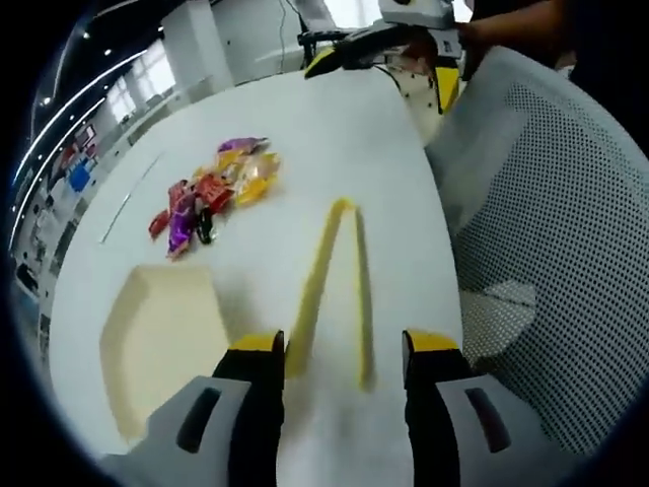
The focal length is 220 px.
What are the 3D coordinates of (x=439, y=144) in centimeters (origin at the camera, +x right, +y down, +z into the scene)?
(12.1, -11.7, 22.0)

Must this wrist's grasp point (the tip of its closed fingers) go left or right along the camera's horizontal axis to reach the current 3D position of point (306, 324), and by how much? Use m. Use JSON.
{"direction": "left", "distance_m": 0.020}

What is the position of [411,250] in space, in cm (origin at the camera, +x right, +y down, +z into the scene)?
(5.6, 0.7, 16.2)

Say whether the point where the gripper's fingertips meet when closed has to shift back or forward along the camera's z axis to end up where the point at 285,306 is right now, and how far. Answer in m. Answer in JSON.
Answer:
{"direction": "forward", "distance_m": 0.022}

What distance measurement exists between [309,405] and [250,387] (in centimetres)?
6.9

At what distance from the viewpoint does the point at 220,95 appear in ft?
1.93

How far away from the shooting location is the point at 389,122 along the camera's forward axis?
281 mm

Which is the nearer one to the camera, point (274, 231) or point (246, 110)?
point (274, 231)

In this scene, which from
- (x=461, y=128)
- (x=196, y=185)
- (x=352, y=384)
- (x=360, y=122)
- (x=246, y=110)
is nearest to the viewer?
(x=352, y=384)

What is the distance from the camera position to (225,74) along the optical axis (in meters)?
2.74

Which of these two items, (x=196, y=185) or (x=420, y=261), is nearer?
(x=420, y=261)

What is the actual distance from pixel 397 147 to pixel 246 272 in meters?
0.22

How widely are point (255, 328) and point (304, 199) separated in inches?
4.95

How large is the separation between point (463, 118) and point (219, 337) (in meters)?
0.31

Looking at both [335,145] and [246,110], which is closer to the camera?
[335,145]

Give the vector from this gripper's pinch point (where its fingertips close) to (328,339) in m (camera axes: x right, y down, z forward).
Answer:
(-0.005, 0.014, 0.007)

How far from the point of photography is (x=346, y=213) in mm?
188

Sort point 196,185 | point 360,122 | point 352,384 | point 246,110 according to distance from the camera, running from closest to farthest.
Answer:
point 352,384 → point 196,185 → point 360,122 → point 246,110

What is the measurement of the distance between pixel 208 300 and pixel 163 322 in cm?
6.2

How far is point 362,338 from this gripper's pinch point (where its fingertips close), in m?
0.02

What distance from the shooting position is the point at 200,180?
0.23 m

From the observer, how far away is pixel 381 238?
171mm

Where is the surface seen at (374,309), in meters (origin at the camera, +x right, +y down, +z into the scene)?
(0.024, 0.047, 0.140)

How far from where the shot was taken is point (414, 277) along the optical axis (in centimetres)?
15.0

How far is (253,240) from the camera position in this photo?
0.18 metres

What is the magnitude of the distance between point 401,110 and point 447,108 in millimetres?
220

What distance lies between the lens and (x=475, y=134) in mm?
168
